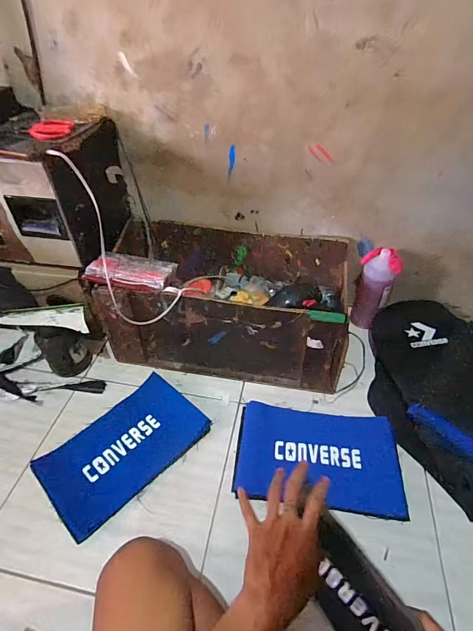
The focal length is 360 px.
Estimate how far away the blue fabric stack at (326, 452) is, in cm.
74.6
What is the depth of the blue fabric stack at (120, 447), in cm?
74.2
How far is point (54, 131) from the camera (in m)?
0.784
